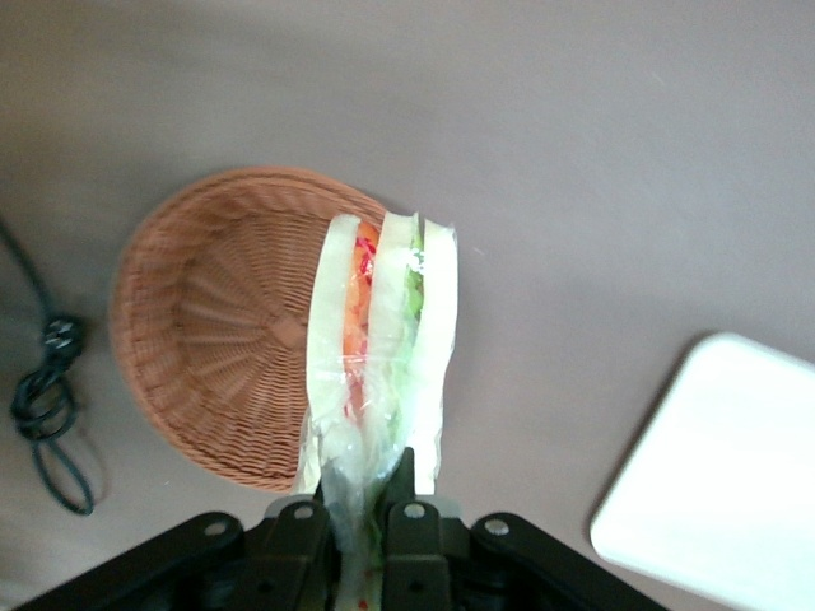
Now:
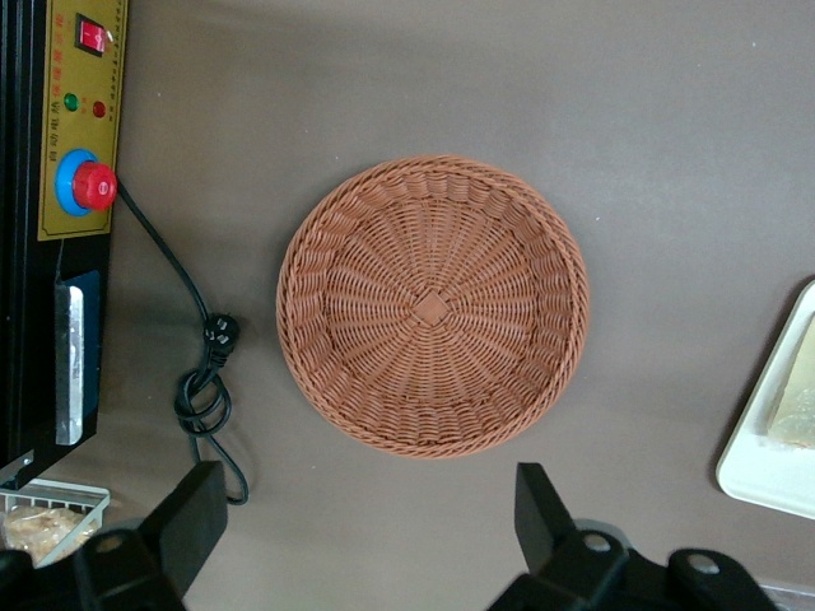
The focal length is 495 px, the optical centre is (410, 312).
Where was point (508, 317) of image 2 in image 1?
hidden
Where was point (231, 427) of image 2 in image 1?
[79, 433]
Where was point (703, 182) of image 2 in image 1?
[595, 222]
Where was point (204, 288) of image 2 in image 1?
[50, 284]
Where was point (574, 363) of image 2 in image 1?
hidden
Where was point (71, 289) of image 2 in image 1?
out of view
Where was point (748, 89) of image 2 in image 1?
[648, 126]
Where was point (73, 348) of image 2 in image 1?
out of view
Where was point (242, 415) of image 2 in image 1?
[91, 422]
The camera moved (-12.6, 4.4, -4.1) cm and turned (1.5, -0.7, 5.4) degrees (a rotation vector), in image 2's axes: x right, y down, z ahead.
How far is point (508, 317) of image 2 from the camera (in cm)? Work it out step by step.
Same point in image 1: hidden, so can't triangulate
Depth by eye: about 50.6 cm
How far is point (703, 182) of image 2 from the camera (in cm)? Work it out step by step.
Same point in image 1: (595, 222)
Lens distortion: small
Corrected for the turn = (595, 222) rotated by (-1.5, 0.7, -5.4) degrees = (592, 218)
Disparity in x = 592 - 703 = -111 px
Pixels from centre = 592 - 410 = 182 px
Depth = (focal length * move right - pixels from centre * move ahead) / disparity = (495 * (-12.6) - 182 * (-4.1)) / (-111) = (-6237 - (-746.2)) / (-111) = -5490.8 / (-111) = 49.5 cm
